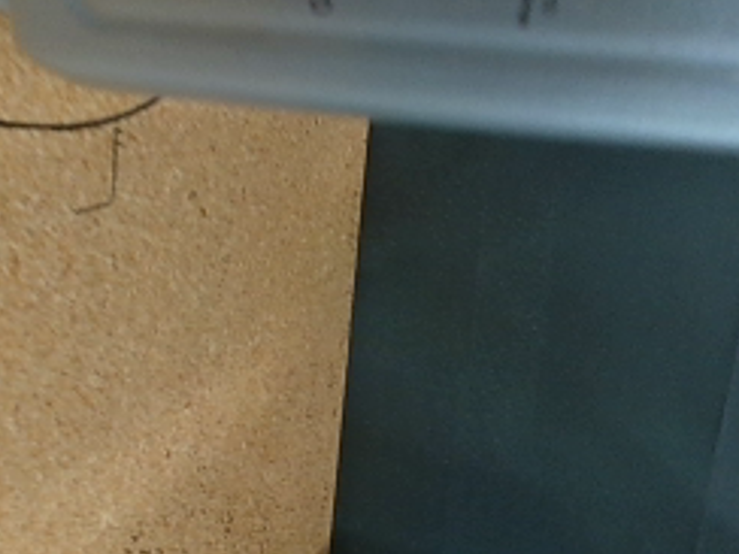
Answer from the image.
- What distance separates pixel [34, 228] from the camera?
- 0.244 m.
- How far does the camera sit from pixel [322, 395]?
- 0.487 m.
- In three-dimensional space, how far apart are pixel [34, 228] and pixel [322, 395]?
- 0.262 m.
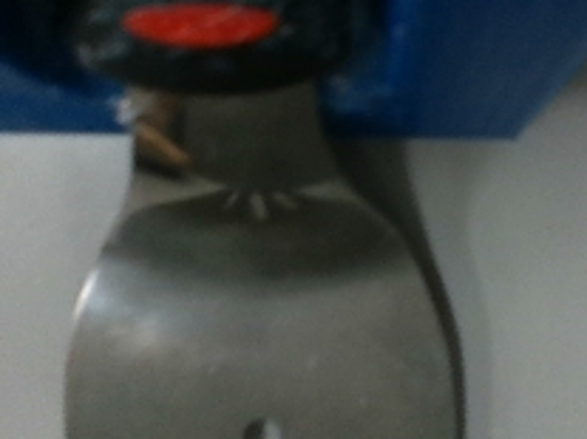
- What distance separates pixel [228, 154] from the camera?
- 0.073 m.
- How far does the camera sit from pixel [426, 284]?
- 0.094 m.
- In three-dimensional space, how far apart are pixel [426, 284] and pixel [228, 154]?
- 0.032 m.
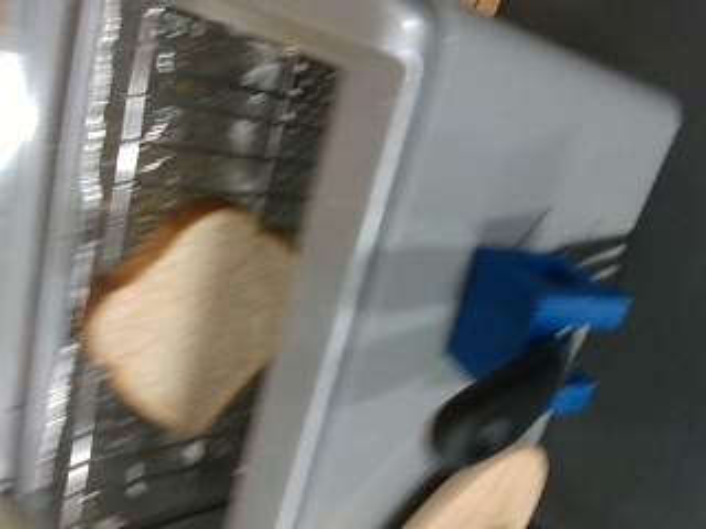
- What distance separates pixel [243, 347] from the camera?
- 0.336 m.
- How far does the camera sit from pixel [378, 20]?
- 0.195 m.
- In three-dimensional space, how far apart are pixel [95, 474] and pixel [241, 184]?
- 0.183 m.
